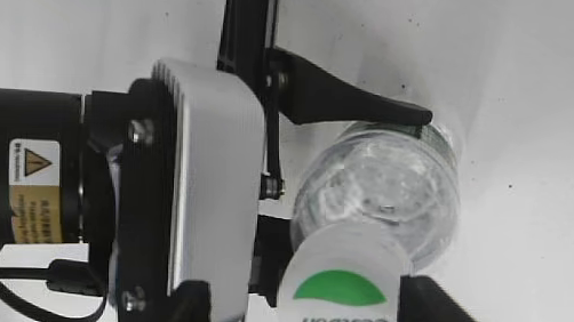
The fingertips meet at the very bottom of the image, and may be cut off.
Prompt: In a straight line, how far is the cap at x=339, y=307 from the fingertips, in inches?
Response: 0.5 inches

